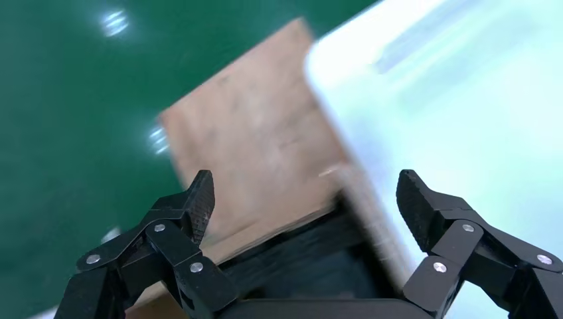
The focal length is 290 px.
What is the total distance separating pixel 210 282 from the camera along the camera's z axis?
0.270 feet

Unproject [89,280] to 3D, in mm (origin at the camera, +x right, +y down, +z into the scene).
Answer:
(-56, 34, 84)

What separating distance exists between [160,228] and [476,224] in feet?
0.39

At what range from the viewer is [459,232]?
0.10 meters

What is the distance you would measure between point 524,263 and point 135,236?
0.431 ft

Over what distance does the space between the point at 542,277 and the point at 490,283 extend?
0.02 meters

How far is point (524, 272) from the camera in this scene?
0.09 metres

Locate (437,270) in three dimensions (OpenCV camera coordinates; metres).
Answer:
(0.045, 0.031, 0.084)

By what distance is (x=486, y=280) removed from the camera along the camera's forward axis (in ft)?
0.33

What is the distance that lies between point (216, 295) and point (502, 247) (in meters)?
0.10

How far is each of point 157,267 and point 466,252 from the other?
0.10 m

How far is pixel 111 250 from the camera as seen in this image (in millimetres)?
97

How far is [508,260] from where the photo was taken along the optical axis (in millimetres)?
96

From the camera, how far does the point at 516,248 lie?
9.7 centimetres

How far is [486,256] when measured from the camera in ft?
0.32

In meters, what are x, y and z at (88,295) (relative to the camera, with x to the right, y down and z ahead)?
(-0.054, 0.037, 0.079)

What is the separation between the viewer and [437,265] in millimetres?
86
